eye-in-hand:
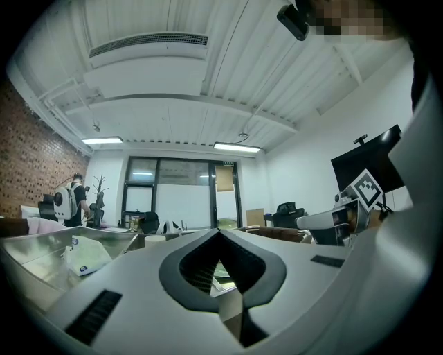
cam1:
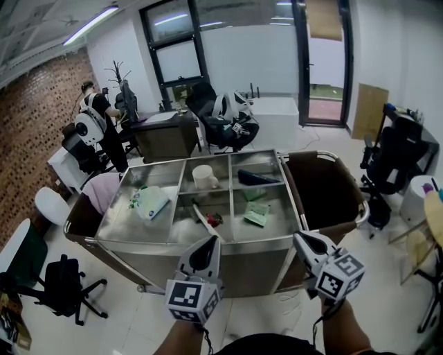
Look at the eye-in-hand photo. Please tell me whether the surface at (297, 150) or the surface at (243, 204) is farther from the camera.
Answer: surface at (243, 204)
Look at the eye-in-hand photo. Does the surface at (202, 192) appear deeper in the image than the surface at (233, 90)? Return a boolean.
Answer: True
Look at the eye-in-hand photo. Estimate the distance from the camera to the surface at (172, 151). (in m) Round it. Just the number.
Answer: 3.0
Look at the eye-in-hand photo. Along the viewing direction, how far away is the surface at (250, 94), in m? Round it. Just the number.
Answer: 1.6
